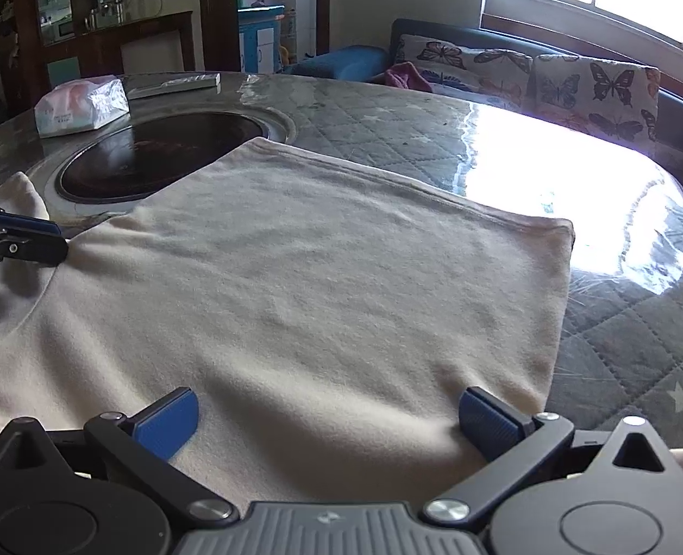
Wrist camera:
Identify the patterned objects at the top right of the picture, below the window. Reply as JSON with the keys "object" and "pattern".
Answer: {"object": "cushions", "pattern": "butterflies"}
depth check: the surface at <528, 69> vs the surface at <103, 81>, which is farther
Answer: The surface at <528, 69>.
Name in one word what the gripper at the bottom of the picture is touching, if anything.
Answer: Fabric
distance camera the cream garment near <295, 298>
(in cm) A rough figure will do. Say it as you would aloud.
Answer: Twenty centimetres.
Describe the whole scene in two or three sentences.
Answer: A piece of beige fabric is spread over a table covered with a grey quilted-pattern cloth under a shiny clear layer, with a gripper in the foreground. A dark round panel, a plastic packet and a long flat object are further back on the table. Behind it, a blue sofa with butterfly-patterned cushions stands by a bright window.
Can you tell how far the surface at <391, 421> is from the camera? (in cm) A rough figure will do. Say it as you would aloud.
Answer: Fifteen centimetres.
distance camera the tabletop near <655, 353>
(in cm) A rough figure will do. Say it as you would aloud.
Answer: Eighteen centimetres.
